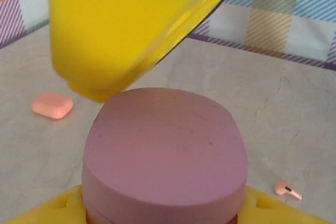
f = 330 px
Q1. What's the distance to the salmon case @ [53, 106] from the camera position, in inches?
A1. 19.8 in

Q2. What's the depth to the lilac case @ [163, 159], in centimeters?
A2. 7.1 cm

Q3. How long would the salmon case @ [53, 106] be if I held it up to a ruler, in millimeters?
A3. 63 mm

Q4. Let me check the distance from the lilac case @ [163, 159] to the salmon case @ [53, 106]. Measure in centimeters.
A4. 46.1 cm

